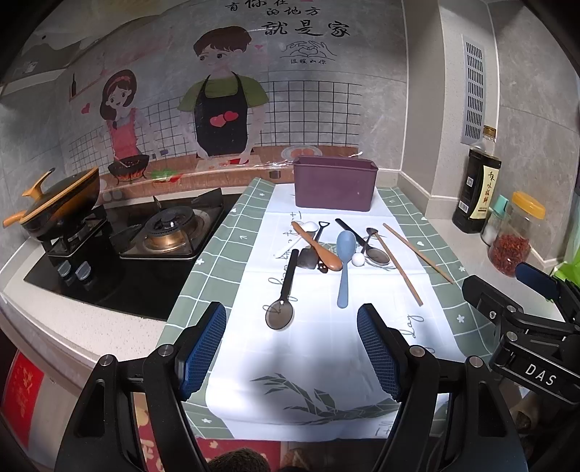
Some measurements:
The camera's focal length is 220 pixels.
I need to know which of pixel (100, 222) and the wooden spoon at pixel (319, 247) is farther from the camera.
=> My answer is pixel (100, 222).
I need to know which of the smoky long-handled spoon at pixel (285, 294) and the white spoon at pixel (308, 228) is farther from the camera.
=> My answer is the white spoon.
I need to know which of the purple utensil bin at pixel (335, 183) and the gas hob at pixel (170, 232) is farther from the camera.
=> My answer is the purple utensil bin.
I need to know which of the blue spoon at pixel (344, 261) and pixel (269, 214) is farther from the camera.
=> My answer is pixel (269, 214).
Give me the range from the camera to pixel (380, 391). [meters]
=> Around 0.181 m.
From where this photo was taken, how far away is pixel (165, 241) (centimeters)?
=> Pixel (165, 241) sits about 39.5 cm away.
